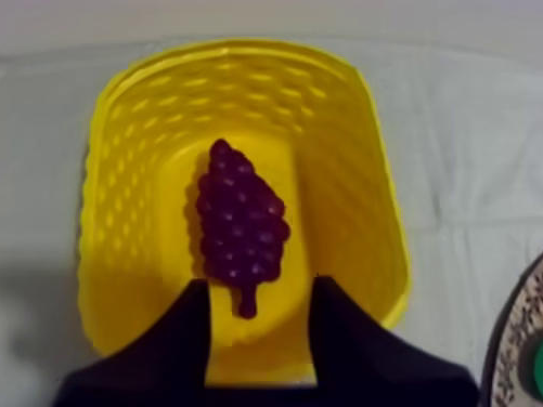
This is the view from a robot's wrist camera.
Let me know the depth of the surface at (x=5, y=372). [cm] 29.4 cm or so.
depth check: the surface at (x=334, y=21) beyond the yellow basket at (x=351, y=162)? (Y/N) Y
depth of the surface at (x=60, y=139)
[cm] It's 38.4 cm away.
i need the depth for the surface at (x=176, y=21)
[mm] About 411 mm from the camera.
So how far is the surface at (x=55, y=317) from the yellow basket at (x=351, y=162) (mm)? I'd say 275 mm.
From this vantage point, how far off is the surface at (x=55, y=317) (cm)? 31.8 cm, roughly.
